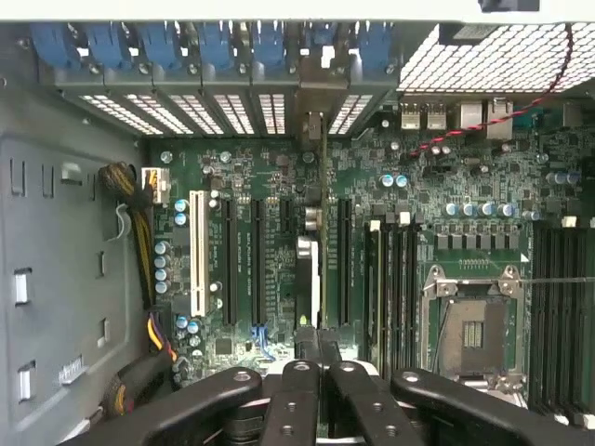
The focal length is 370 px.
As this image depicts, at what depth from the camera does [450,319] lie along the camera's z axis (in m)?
0.266

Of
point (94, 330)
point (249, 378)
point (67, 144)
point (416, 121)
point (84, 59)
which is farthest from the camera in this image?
point (416, 121)

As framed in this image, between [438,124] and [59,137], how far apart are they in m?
0.222

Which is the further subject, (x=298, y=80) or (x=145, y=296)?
(x=145, y=296)

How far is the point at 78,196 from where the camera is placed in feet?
0.595

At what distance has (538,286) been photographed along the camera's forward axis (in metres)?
0.267

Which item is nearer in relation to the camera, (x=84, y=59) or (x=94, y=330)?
(x=84, y=59)

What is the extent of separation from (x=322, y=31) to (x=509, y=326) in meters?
0.246

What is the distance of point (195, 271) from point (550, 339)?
0.865ft

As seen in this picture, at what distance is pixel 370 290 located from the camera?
26.2cm

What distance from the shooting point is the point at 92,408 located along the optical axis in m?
0.191

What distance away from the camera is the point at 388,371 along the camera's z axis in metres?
0.264

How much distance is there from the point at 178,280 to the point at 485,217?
0.744ft

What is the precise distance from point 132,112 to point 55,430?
0.509 feet

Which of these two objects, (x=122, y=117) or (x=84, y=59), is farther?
(x=122, y=117)

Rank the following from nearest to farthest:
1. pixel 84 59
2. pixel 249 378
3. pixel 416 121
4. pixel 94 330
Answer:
pixel 249 378
pixel 84 59
pixel 94 330
pixel 416 121

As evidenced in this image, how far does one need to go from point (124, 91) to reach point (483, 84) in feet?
0.634

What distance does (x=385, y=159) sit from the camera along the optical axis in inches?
10.35

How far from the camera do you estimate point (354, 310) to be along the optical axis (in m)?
0.265

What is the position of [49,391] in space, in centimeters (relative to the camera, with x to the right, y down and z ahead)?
(-10.8, 7.2, 15.9)

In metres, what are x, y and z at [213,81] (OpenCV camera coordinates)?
(-0.035, -0.061, 0.152)

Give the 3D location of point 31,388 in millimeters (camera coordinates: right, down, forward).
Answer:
(-107, 65, 147)

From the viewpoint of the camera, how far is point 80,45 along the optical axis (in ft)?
0.472
